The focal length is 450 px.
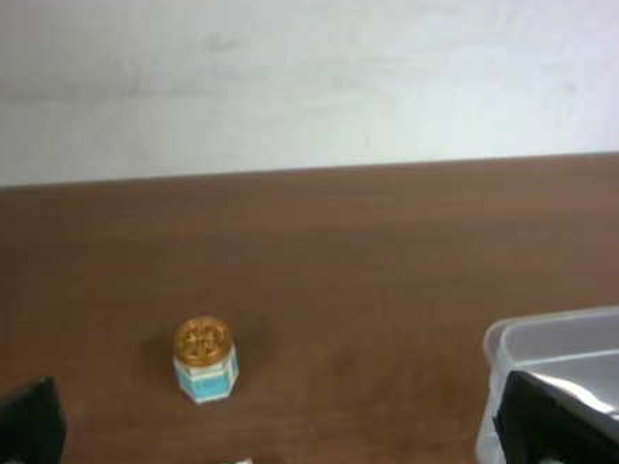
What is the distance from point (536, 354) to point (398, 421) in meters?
0.11

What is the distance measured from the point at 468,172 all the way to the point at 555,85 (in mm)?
157

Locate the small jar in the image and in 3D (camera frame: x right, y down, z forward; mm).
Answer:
(206, 361), at (-69, 86, 295)

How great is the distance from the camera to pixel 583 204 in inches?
21.64

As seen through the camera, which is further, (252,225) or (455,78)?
(455,78)

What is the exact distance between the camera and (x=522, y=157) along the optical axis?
2.158ft

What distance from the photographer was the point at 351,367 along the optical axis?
34.9 centimetres

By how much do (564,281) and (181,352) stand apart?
0.35 meters

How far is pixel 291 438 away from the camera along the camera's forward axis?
299 millimetres

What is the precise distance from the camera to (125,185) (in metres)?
0.61

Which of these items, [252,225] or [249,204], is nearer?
[252,225]

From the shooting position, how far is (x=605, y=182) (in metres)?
0.59

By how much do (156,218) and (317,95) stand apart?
0.842 feet

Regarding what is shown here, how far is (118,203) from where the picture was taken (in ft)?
1.86

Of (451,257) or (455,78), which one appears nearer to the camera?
(451,257)

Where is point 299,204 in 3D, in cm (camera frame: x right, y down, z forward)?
(-1.3, -3.3, 55.8)

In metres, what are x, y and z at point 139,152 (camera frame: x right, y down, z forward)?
(-0.230, -0.108, 0.600)

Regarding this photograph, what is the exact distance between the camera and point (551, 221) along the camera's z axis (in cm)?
51.9
